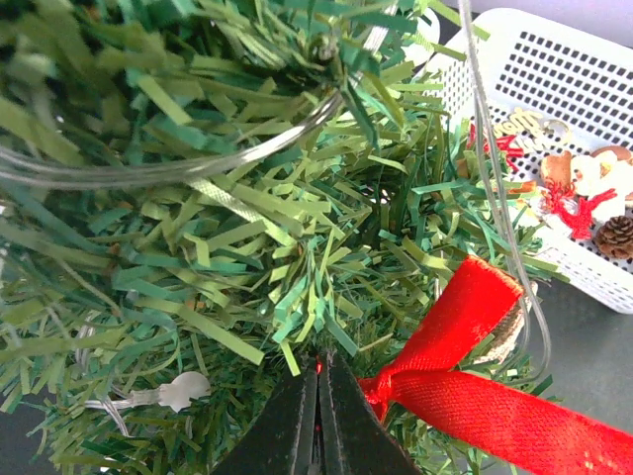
How far is the pine cone @ (614, 236) from where the picture was taken, in millimetres?

About 401 mm.

How far is the spot at pixel (560, 233) from the pine cone @ (614, 236), in millimetres?

About 49 mm.

Camera-to-spot at pixel (304, 374) range, in millimetres?

About 75 mm.

Say the depth of the spot at pixel (560, 233). (in millimetres)

About 428 mm.

Depth reading at the spot at pixel (528, 150), in millimetres?

About 486 mm.

Would you say the spot at pixel (500, 419) lies more than 34 mm from where the camera is? Yes or no?

Yes.

What depth would a depth sensor at the camera report for the spot at pixel (560, 354), in millimetres?

About 387 mm.

